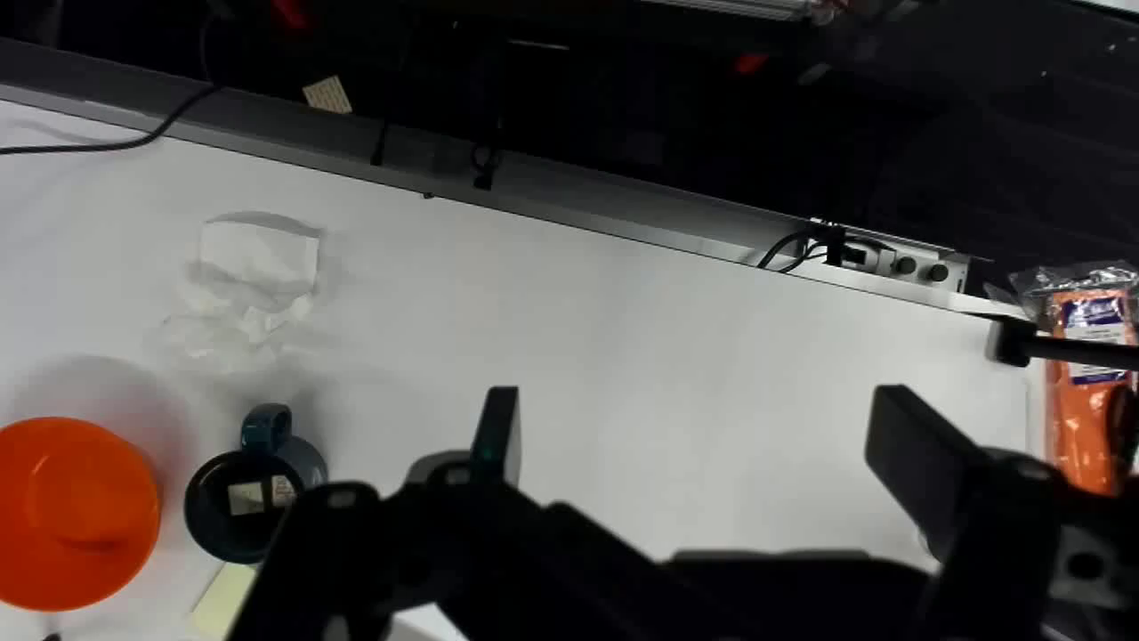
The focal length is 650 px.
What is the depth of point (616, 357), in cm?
70.6
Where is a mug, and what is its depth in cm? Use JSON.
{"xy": [243, 488], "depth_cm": 57.2}
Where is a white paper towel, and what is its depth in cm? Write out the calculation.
Position in the image: (251, 277)
Opposite edges: (216, 371), (277, 216)
Size in pixels = sqrt((277 - 216)^2 + (371 - 216)^2) = 167 px
Real size ≈ 16.8 cm
Depth = focal length * real size / size in pixels = 650 * 16.8 / 167 = 65.4 cm
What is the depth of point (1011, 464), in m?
0.118
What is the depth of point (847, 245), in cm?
100.0
